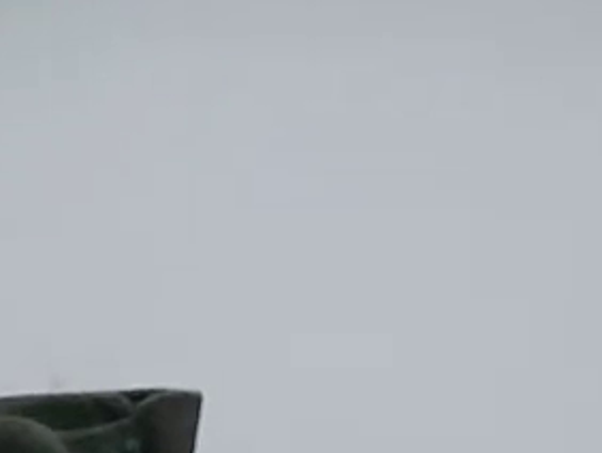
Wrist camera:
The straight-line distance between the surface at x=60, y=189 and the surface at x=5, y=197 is 3 centimetres.
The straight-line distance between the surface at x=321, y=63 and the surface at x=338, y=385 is 18 centimetres.
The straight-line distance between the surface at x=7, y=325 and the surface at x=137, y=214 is 8 centimetres.
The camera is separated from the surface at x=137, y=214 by 48 centimetres.
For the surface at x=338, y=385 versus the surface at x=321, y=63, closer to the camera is the surface at x=338, y=385.
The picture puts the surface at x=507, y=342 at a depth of 41 centimetres.
